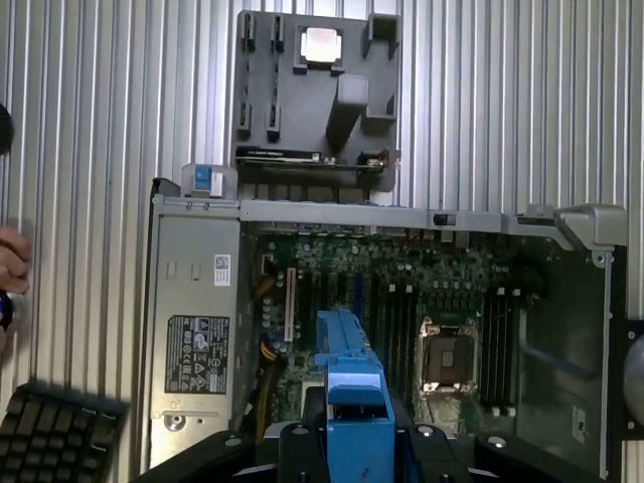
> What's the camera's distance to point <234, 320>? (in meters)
Roughly 0.330 meters
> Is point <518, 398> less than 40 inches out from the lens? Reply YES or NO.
YES
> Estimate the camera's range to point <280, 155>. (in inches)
Roughly 16.5 inches
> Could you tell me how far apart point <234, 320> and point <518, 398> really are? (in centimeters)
Roughly 38.0 centimeters
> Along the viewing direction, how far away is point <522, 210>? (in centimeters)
Roughly 51.6 centimeters
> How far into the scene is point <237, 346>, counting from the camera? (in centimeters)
Roughly 34.5 centimeters
